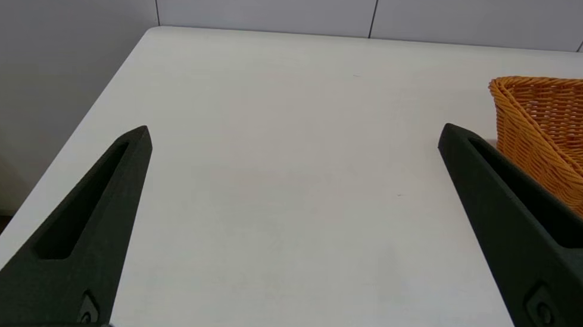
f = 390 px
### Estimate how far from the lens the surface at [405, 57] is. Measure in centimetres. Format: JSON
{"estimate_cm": 66.7}

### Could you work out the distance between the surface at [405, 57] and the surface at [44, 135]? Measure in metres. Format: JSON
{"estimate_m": 0.814}

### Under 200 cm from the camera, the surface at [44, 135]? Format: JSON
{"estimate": true}

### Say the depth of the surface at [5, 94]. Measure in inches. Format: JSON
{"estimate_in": 31.3}

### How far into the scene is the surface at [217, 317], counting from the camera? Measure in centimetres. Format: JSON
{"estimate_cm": 29.6}

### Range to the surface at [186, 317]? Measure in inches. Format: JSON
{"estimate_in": 11.5}

